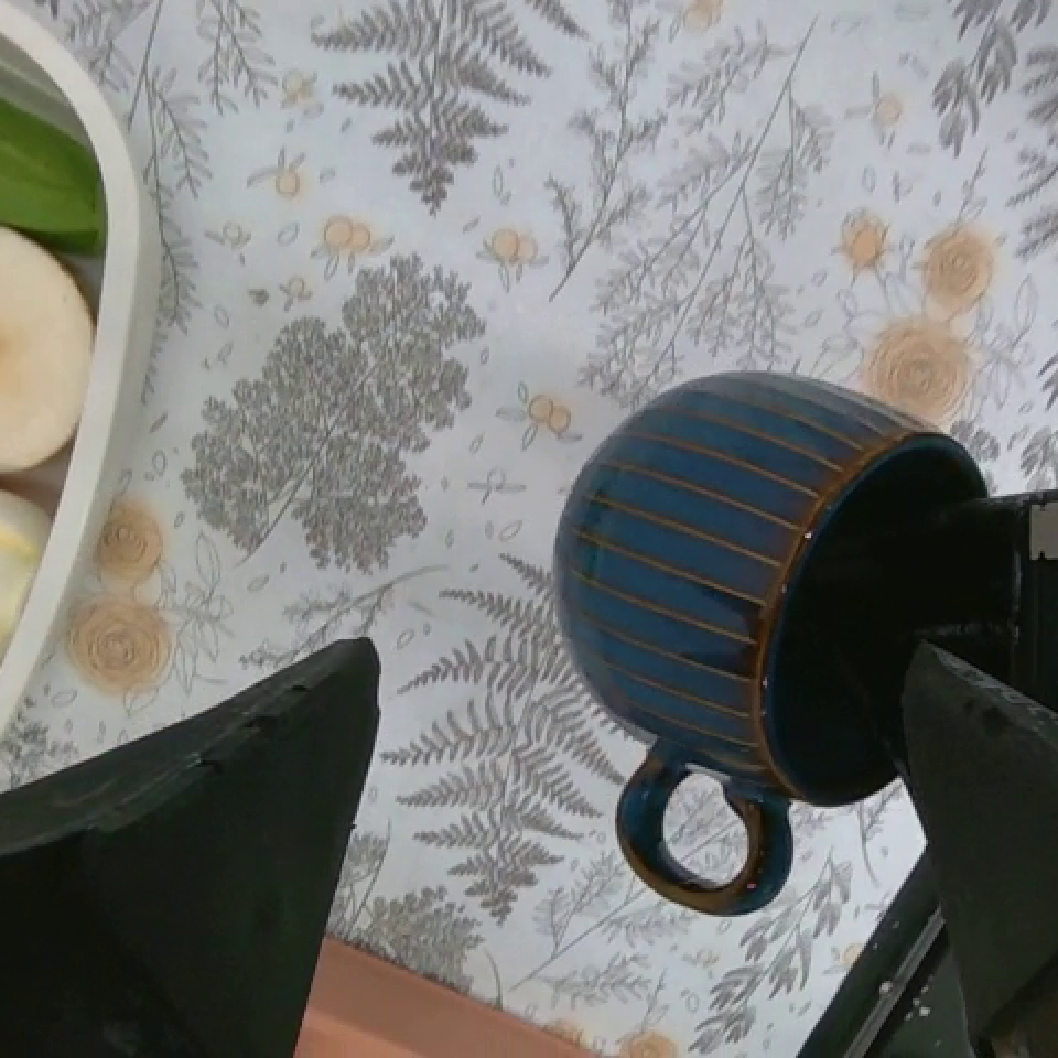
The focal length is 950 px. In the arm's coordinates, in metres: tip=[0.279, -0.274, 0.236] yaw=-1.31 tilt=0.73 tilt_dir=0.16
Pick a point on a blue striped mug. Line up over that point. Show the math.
Blue striped mug: at (713, 587)
Spot straight below the gripper: (624, 623)
Gap right in the picture ≈ 0.014 m
Gap up in the picture ≈ 0.009 m
Picture right, in the arm's axes = (cos(yaw), sin(yaw)) = (cos(-1.31), sin(-1.31)) = (0.258, -0.966)
Picture up, in the arm's axes = (-sin(yaw), cos(yaw)) = (0.966, 0.258)
Move = gap right · picture right + gap up · picture up = 0.014 · (0.258, -0.966) + 0.009 · (0.966, 0.258) = (0.012, -0.011) m
Goal = tip + move = (0.279, -0.274) + (0.012, -0.011) = (0.291, -0.285) m
Length of the move = √(0.012² + (-0.011)²) = 0.016 m
Lined up before moving (within 0.02 m)? 0.016 < 0.02, so yes
